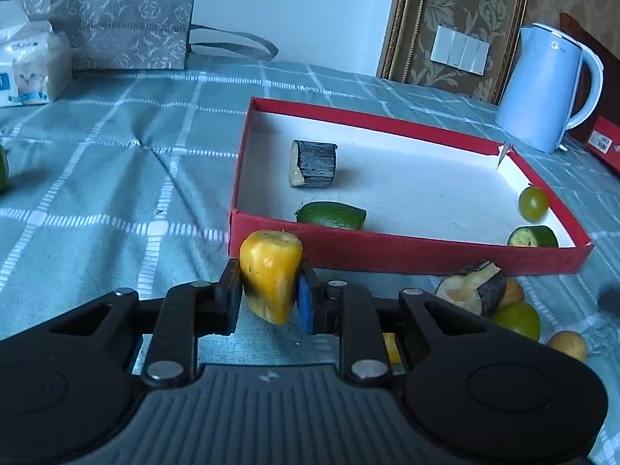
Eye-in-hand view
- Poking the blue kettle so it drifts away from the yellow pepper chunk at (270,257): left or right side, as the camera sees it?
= left
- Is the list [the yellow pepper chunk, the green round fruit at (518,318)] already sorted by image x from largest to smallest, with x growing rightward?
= no
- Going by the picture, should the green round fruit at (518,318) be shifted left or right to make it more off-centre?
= right
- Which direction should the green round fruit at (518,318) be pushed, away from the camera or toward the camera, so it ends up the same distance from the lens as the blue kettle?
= away from the camera
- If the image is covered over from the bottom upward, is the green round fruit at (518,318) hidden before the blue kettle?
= yes
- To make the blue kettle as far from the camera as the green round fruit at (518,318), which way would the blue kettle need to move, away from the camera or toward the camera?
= toward the camera
